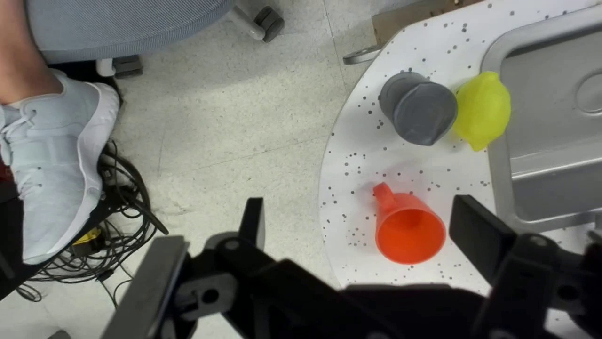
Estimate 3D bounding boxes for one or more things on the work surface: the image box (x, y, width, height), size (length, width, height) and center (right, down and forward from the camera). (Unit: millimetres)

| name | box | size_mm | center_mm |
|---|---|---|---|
| gray cup | [379, 72, 79, 74] | [42, 40, 69] | [83, -51, 258] |

